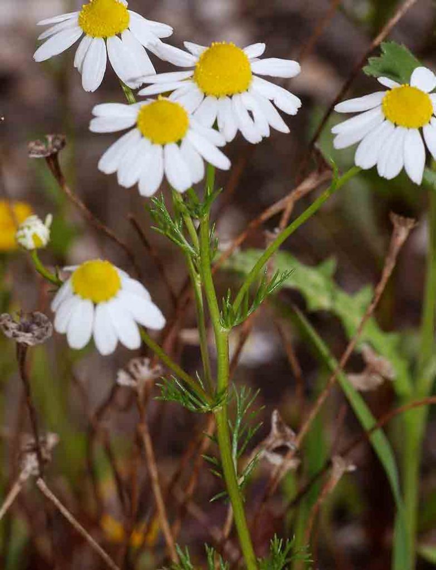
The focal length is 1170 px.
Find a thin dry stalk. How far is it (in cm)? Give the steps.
Location: (155, 480)
Endpoints: (138, 393), (174, 562)
Size in the image = √((174 - 138)² + (562 - 393)²) = 173 px
Actual size ≈ 2.8 cm
Depth = focal length · actual size / size in the image = 1170 · 2.8 / 173 = 18.9 cm
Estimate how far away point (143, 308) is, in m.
0.140
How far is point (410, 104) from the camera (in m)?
0.149
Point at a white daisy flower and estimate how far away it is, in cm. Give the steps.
Location: (228, 87)
Endpoints: (145, 78), (299, 107)
Size in the image = √((299 - 145)² + (107 - 78)²) = 157 px
Actual size ≈ 2.0 cm
Depth = focal length · actual size / size in the image = 1170 · 2.0 / 157 = 14.9 cm
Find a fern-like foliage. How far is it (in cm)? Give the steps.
Location: (256, 301)
Endpoints: (221, 323), (291, 269)
Size in the image = √((291 - 221)² + (323 - 269)²) = 88 px
Actual size ≈ 1.2 cm
Depth = focal length · actual size / size in the image = 1170 · 1.2 / 88 = 16.0 cm
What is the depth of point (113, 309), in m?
0.139
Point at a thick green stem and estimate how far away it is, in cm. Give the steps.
Location: (289, 232)
Endpoints: (233, 308), (354, 166)
Size in the image = √((354 - 233)² + (308 - 166)²) = 187 px
Actual size ≈ 2.3 cm
Depth = focal length · actual size / size in the image = 1170 · 2.3 / 187 = 14.4 cm
